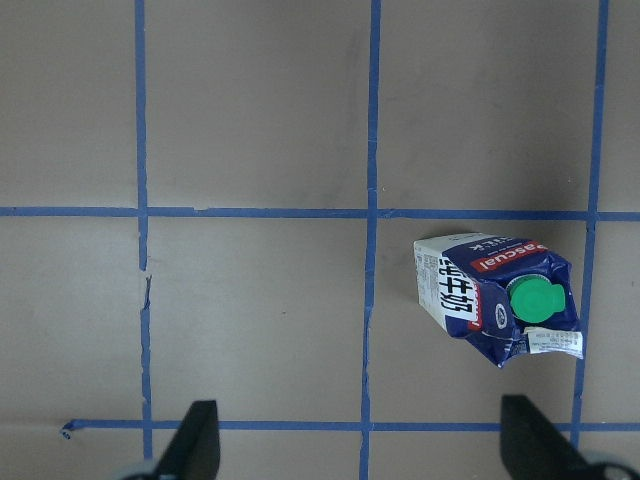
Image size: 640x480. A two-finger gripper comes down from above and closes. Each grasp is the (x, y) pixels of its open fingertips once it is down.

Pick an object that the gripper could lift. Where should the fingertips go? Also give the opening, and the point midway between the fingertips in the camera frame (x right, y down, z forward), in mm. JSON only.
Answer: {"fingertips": [[463, 350], [581, 315]], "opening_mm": 88, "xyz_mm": [144, 67, 334]}

